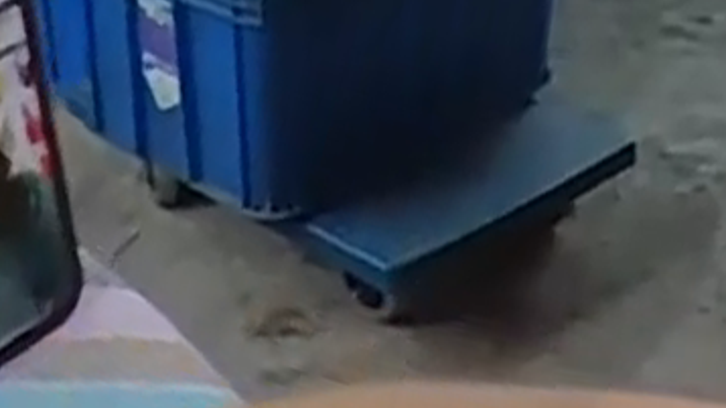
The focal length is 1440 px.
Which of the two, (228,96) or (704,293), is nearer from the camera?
(228,96)

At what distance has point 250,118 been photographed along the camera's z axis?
71.61 inches

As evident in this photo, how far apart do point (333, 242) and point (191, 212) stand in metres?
0.28

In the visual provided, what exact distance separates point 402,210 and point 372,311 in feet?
1.12

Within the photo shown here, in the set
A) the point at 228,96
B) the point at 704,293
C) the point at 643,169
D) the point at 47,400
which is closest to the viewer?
the point at 47,400

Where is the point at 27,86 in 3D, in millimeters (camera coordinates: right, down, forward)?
(-104, -36, 439)

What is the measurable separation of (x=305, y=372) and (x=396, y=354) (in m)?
0.12

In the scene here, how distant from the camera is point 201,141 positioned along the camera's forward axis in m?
1.86

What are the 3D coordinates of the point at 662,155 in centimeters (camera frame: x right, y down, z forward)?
(47.8, -7.9, 234.3)

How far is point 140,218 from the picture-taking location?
202.5 cm

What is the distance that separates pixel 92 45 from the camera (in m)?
2.02

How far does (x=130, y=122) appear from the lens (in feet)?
6.52

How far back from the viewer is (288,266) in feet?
6.53

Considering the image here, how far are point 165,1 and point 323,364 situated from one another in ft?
1.69

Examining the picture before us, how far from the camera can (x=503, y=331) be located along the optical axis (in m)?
1.72

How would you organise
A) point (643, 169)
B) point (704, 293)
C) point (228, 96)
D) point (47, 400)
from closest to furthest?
1. point (47, 400)
2. point (228, 96)
3. point (704, 293)
4. point (643, 169)

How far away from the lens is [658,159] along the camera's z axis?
7.652ft

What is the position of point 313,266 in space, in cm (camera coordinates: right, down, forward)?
(-6.8, 8.6, 196.8)

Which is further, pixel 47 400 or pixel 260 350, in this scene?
pixel 260 350

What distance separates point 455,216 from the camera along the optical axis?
2.32 metres

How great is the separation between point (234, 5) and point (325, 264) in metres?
0.43

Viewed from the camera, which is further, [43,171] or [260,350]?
[260,350]
